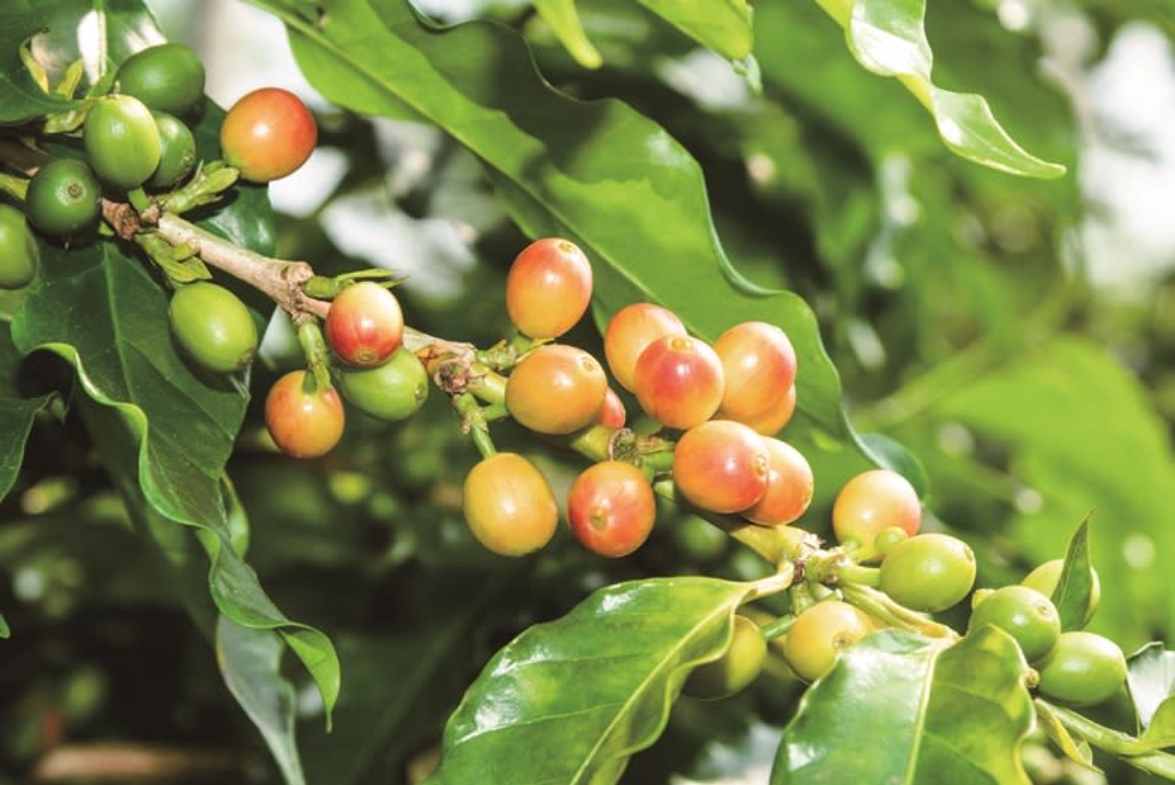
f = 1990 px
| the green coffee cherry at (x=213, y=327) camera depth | 29 cm |
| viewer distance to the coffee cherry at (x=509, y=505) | 29 cm |
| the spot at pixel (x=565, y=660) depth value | 29 cm |
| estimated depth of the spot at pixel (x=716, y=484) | 28 cm |
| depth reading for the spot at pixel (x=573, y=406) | 29 cm |
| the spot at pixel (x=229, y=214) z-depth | 33 cm |
